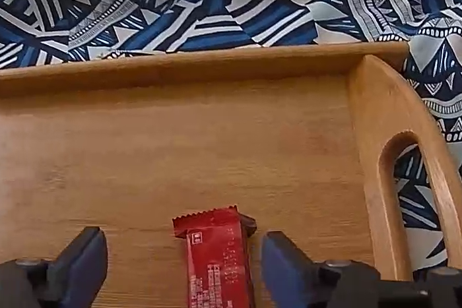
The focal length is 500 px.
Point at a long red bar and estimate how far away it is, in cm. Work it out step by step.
Position in the image: (220, 287)
Opposite edges: (187, 292), (251, 285)
Apparent size = sqrt((251 - 187)**2 + (292 - 285)**2) = 64 px
True size ~ 2.5 cm
Depth = focal length * true size / apparent size = 500 * 2.5 / 64 = 19.5 cm
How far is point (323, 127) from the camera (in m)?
0.26
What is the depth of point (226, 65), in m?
0.30
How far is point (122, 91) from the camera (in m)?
0.31
